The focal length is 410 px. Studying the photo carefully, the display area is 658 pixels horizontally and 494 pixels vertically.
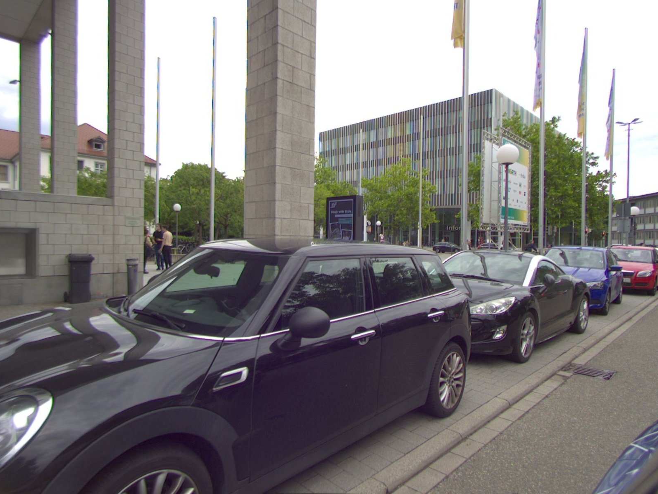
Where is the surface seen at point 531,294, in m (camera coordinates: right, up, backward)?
(2.61, -0.58, -5.38)

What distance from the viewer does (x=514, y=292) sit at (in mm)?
5170

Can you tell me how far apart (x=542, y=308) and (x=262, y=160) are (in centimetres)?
424

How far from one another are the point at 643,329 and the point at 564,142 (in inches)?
1180

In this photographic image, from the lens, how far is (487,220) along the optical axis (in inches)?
614

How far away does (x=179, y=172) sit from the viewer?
26.6 m

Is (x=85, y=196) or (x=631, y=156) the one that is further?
(x=631, y=156)

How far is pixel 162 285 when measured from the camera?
10.00 ft

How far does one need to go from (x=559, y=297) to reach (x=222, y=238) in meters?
5.19

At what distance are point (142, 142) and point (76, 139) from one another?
5501 mm

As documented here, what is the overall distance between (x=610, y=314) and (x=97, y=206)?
11160 millimetres

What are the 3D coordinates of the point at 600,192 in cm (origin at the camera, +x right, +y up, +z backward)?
(2055, 396, -3168)

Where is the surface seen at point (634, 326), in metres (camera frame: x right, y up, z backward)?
(5.80, -1.46, -7.98)

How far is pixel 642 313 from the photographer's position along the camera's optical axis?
9.56 metres

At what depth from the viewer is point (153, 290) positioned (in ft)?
9.90

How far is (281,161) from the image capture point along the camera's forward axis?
192 inches

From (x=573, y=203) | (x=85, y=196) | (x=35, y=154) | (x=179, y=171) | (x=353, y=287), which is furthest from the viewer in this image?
(x=573, y=203)

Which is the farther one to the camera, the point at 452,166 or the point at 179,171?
the point at 452,166

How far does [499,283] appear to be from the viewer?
17.9 feet

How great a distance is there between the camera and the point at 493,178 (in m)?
15.8

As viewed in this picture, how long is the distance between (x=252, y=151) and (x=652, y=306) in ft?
36.1

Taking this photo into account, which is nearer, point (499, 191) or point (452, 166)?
point (499, 191)

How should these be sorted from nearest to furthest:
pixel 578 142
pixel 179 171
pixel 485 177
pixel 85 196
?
pixel 85 196, pixel 485 177, pixel 179 171, pixel 578 142
